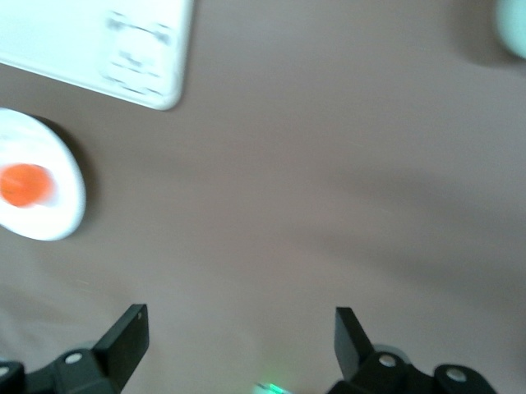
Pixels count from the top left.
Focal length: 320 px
Where along the depth axis is the cream rectangular bear-printed tray seen at [117, 48], counting from the camera, in m?
0.451m
Which way should the end effector shift to line up with the cream rectangular bear-printed tray seen at [117, 48], left or right?
left
